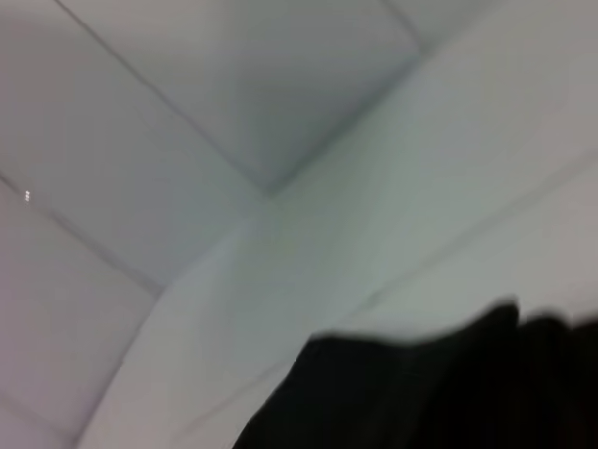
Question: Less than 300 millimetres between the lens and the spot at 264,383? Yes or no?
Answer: No

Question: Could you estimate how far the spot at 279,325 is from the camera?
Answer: About 650 millimetres

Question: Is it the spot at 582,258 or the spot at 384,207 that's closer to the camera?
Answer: The spot at 582,258

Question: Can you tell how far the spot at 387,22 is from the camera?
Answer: About 941 millimetres

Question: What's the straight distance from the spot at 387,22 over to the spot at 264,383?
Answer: About 629 millimetres

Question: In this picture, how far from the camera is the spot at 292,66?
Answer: About 1002 millimetres

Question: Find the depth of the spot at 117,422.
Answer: About 918 millimetres

